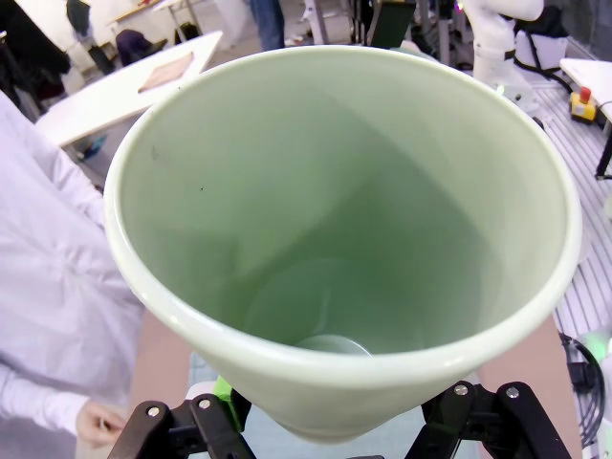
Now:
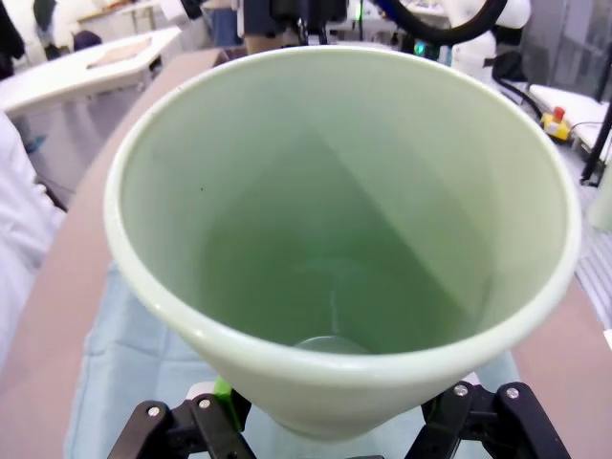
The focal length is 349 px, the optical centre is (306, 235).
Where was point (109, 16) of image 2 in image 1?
[146, 12]
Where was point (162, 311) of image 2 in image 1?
on the gripper
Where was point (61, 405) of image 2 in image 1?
[175, 401]
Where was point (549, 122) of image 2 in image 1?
[576, 103]
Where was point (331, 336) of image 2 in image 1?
hidden
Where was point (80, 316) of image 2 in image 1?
[181, 340]
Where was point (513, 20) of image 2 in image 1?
[526, 15]
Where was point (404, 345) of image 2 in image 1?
hidden
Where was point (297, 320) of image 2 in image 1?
hidden
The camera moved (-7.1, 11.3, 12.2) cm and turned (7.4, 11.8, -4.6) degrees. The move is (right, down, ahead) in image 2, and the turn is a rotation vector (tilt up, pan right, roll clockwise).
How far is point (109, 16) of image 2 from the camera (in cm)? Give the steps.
Same point in image 1: (146, 12)
Lens distortion: too large to triangulate
Depth ≈ 295.3 cm
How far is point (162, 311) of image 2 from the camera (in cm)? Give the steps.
Same point in image 1: it moves with the camera, so can't triangulate
Depth ≈ 5.1 cm
